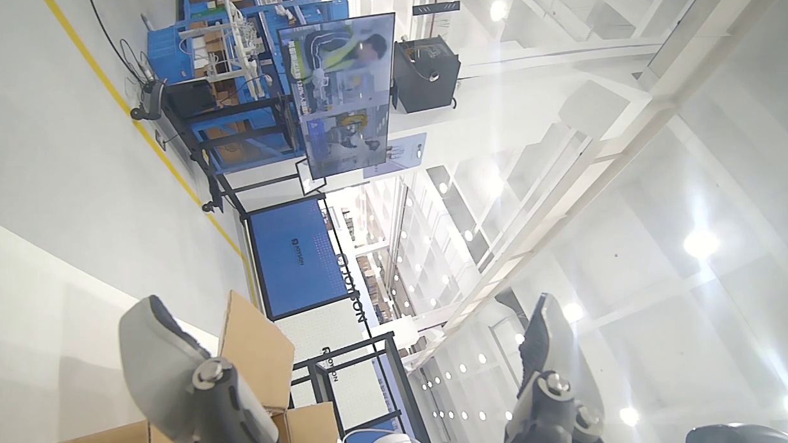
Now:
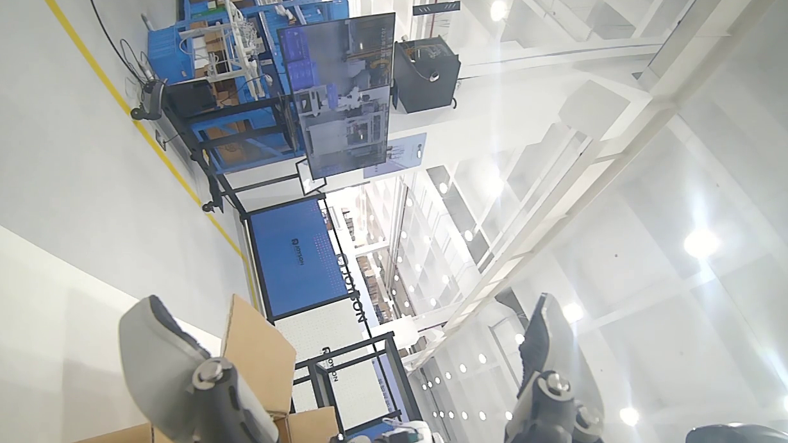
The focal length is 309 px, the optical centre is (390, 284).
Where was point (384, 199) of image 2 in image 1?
[384, 199]
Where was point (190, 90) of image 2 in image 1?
[189, 90]
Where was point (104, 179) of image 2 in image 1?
[104, 178]
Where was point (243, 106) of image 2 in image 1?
[243, 106]
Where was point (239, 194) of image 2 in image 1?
[239, 194]
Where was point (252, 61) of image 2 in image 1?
[251, 61]
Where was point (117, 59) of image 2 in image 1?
[117, 60]
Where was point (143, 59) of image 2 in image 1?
[143, 60]
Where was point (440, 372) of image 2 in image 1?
[440, 372]
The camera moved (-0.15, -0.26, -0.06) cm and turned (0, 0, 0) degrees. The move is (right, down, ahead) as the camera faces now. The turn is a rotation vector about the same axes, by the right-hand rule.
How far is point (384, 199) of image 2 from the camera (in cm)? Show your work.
In image 1: (384, 199)
Lens distortion: small
Without the rotation = (384, 199) rotated by (0, 0, 0) degrees = (384, 199)
Shift in x = 384 - 384 = 0 px, too small to triangulate
Estimated depth ~ 521.7 cm
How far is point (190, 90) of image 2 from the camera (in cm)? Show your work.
In image 1: (189, 90)
Lens distortion: too large to triangulate
Estimated depth ~ 218.8 cm
